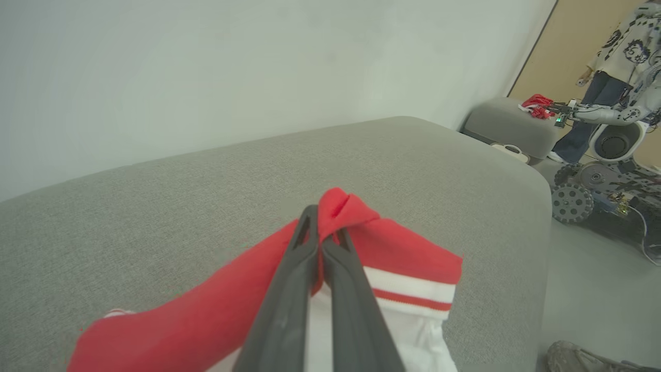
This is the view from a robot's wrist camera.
- Is the seat near (x=206, y=196) at a shallower depth than pixel (x=417, y=84)?
- yes
- Does pixel (x=501, y=109) appear closer to the camera than pixel (x=168, y=267) in this picture?
- no
- Along the camera's viewing axis, how much farther is pixel (x=586, y=200) than pixel (x=68, y=271)?
- Roughly 0.820 meters farther from the camera.
- Distance from the seat near (x=206, y=196) to pixel (x=68, y=271)?
- 0.124 meters or so.
- Checking: how far is pixel (x=190, y=228) from my camera right now?
- Maybe 0.227 meters.
